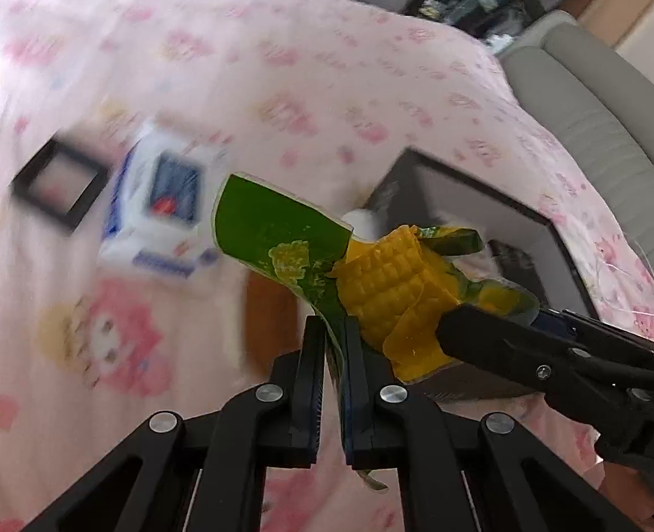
Which lies at a shorter distance from the camera: the point at (566, 323) or the point at (89, 408)? Tell me briefly. The point at (566, 323), by the look of it.
I'd like the distance from the camera to the point at (318, 68). Tell me briefly. It's roughly 53 centimetres from the lens.
Guess how far the point at (586, 98) is from the lens. Tell me briefly. I'd estimate 79 centimetres.
If you measured straight from the point at (318, 68) to the point at (175, 226) with a ruler, what would you get? Tell me briefly. Best guess: 45 centimetres.
